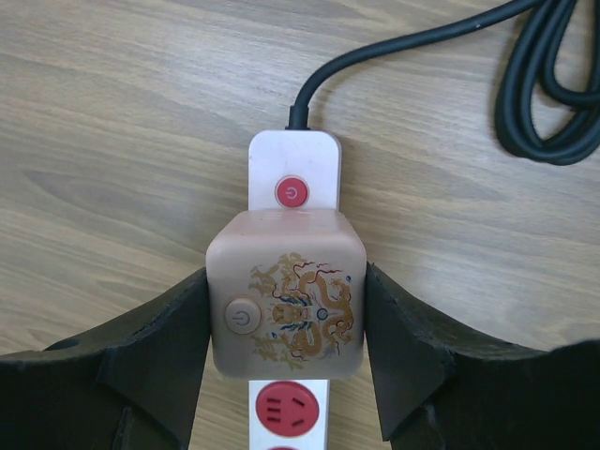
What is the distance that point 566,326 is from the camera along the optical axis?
0.22m

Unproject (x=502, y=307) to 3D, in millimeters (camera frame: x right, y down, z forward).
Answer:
(120, 47, 221)

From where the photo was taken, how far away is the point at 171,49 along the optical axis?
22.3 centimetres

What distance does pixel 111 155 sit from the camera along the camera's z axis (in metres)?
0.25

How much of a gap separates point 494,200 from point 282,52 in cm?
14.6

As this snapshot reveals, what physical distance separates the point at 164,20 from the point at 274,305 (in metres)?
0.20

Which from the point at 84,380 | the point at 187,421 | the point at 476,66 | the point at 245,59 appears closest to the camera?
the point at 84,380

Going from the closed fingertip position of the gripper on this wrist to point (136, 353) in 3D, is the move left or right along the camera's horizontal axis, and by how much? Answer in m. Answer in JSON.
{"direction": "left", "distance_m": 0.030}

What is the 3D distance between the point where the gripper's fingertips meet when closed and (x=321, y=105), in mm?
112

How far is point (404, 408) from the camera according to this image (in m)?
0.09

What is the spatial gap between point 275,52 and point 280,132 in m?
0.07

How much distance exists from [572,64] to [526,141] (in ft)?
0.14

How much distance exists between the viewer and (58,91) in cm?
24.5

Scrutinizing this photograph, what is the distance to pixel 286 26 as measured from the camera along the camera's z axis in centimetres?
20.7

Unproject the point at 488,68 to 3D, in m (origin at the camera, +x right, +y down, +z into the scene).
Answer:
(0.098, -0.083, 0.192)

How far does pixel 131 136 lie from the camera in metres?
0.24

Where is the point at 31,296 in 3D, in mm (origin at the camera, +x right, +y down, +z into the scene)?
(-217, 55, 295)

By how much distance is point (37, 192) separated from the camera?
0.27 m

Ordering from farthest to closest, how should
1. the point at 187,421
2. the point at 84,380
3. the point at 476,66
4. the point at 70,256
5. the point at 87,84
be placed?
the point at 70,256 → the point at 87,84 → the point at 476,66 → the point at 187,421 → the point at 84,380

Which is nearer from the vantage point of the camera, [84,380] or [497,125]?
[84,380]

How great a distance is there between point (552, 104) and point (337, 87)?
0.11 meters

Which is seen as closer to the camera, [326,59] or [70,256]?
[326,59]

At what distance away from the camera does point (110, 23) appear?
226 millimetres

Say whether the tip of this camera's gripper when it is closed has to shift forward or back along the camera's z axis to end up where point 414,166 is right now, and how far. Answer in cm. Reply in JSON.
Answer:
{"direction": "forward", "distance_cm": 6.2}

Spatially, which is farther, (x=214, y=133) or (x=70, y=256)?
(x=70, y=256)

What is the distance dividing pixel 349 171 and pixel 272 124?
0.05 meters

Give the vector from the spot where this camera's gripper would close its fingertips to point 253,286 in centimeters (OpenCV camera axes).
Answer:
(-1.0, -0.1, -3.2)
